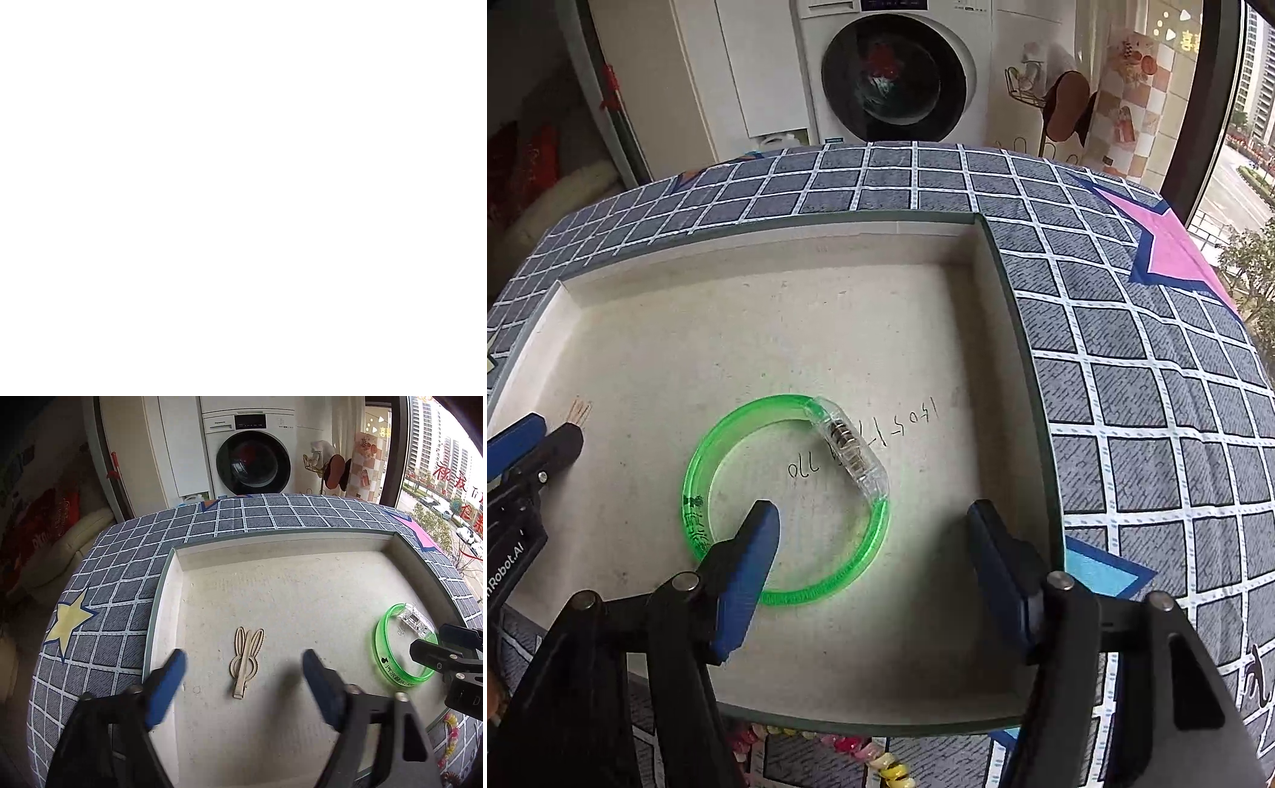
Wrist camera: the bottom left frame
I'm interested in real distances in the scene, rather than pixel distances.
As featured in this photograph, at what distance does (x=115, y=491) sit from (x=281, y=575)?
1.136 metres

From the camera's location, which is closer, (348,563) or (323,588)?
(323,588)

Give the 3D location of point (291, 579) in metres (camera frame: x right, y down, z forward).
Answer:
(0.048, -0.023, 0.178)

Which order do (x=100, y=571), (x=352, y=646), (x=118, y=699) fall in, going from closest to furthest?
(x=118, y=699) → (x=352, y=646) → (x=100, y=571)

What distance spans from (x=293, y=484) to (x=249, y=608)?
4.318ft

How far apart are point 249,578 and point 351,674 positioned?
12.8 cm

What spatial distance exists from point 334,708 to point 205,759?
0.298ft

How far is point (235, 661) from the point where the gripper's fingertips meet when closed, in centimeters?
1.0

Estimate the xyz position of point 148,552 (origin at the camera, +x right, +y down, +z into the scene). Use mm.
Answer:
(-142, -75, 244)

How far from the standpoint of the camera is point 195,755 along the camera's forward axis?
9.0 cm

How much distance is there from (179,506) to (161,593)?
0.264m

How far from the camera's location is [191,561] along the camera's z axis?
0.625 ft

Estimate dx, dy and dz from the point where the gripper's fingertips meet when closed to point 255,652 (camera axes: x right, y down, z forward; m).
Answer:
(0.009, 0.003, 0.004)

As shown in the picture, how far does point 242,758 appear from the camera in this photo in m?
0.088

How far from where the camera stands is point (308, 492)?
1154mm

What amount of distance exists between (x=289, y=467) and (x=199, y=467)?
60.3 cm

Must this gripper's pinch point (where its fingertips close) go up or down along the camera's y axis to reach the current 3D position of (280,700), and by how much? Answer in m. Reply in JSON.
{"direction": "down", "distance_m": 0.031}

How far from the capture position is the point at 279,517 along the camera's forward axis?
0.887 ft

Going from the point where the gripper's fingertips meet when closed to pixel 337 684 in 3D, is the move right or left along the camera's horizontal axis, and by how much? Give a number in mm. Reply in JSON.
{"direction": "right", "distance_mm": 43}

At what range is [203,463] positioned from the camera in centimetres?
98.3

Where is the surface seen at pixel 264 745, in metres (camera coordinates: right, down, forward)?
(0.013, 0.091, 0.093)

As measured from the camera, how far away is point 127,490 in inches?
28.79

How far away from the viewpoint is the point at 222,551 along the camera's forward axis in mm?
188

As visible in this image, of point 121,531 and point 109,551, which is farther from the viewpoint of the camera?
point 121,531

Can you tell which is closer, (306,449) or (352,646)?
(352,646)

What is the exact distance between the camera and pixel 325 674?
0.262 feet

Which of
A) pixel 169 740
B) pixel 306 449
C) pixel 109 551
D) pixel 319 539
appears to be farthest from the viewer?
pixel 306 449
